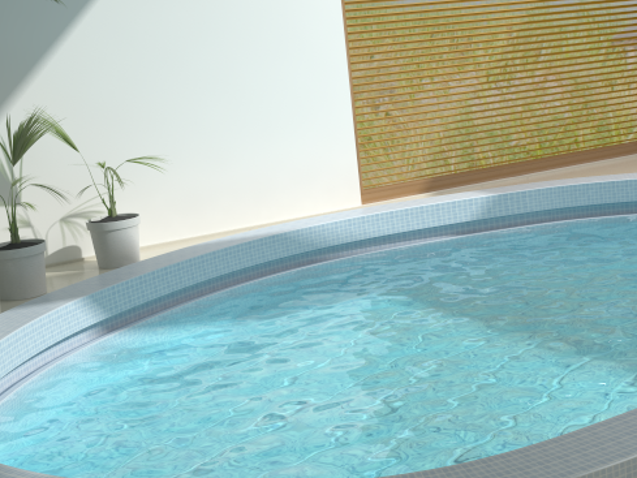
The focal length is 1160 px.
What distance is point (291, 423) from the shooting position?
5855mm

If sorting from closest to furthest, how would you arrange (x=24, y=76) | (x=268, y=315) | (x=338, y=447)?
1. (x=338, y=447)
2. (x=268, y=315)
3. (x=24, y=76)

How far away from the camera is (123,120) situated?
31.4 ft

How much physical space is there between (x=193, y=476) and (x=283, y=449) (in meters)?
0.45

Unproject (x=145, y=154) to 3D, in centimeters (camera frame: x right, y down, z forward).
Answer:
(-142, -70, 967)

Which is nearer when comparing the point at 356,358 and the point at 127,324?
the point at 356,358

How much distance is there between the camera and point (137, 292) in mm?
8278

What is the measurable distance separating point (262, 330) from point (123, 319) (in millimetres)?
1150

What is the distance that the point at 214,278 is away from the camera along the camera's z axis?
9.08 m

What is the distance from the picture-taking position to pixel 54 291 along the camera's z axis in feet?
26.4

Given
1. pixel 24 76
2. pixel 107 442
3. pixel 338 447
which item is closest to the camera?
pixel 338 447

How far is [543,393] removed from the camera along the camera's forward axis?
5.85 meters

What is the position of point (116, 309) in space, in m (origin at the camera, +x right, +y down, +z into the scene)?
(-1.38, 0.48, 8.09)

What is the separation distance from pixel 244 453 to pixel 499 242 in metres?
4.71

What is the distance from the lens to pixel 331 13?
10299 millimetres

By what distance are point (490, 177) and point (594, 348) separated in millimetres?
5146

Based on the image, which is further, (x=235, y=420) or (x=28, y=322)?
(x=28, y=322)

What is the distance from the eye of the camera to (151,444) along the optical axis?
19.0ft

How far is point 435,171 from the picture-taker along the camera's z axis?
59.6 feet

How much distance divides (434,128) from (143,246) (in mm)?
9065

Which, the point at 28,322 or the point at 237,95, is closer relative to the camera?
the point at 28,322

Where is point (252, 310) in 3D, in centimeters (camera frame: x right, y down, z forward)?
(-47, 51, 832)

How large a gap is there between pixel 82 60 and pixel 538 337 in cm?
452
